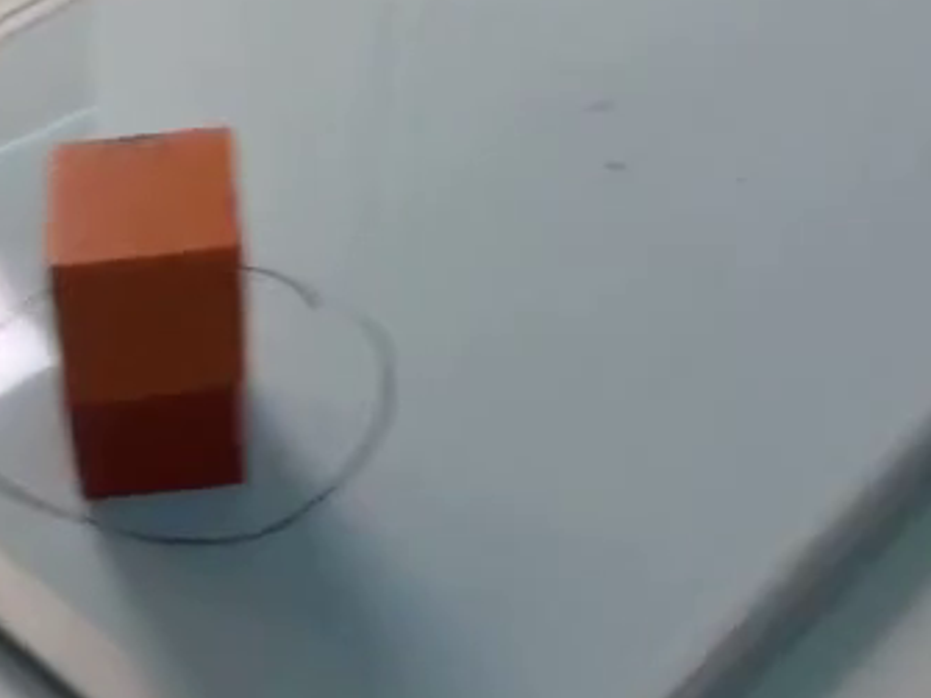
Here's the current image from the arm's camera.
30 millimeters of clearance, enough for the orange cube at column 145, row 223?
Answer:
Nope
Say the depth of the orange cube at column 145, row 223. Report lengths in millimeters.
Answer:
About 428 millimeters
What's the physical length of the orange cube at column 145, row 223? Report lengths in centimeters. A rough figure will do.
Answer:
About 10 centimeters
